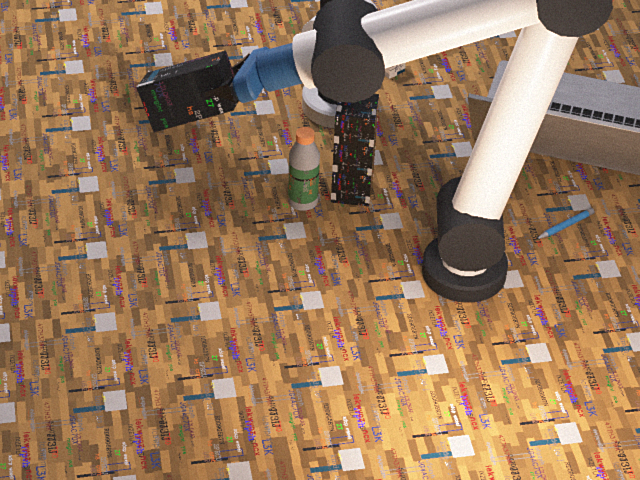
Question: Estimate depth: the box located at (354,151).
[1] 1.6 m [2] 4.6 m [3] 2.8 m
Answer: 3

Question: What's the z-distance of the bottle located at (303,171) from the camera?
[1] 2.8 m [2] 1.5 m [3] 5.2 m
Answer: 1

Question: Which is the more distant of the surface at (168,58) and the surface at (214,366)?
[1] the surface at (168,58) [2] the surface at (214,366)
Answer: 1

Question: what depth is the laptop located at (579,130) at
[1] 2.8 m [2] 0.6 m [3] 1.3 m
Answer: 1

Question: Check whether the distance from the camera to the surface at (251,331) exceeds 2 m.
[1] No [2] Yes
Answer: 2

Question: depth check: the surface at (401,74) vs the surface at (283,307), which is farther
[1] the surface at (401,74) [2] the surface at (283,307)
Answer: 1

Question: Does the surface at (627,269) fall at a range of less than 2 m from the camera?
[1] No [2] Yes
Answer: 1

